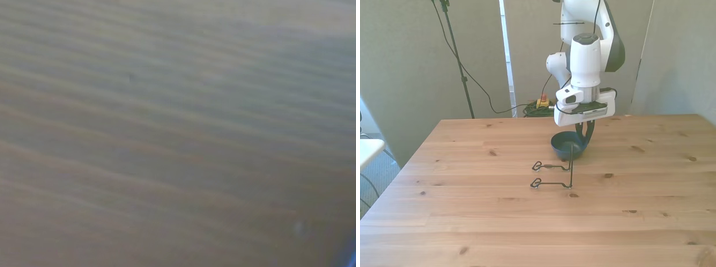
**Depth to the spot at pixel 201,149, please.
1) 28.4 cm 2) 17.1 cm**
2) 17.1 cm

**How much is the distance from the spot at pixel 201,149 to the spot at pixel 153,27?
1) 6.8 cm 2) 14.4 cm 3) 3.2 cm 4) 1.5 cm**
3) 3.2 cm

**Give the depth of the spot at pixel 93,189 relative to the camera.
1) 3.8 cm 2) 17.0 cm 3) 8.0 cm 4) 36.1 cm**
2) 17.0 cm

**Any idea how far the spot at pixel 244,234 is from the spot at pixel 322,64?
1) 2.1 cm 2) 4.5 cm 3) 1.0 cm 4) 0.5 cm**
2) 4.5 cm

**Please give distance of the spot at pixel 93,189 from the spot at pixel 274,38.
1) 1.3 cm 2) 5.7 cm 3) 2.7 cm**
2) 5.7 cm

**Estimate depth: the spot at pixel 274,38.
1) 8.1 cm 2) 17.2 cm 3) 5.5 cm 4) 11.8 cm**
2) 17.2 cm

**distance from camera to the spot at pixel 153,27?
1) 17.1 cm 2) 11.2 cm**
1) 17.1 cm

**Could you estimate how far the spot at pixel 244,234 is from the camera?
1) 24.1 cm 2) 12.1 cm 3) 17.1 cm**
3) 17.1 cm

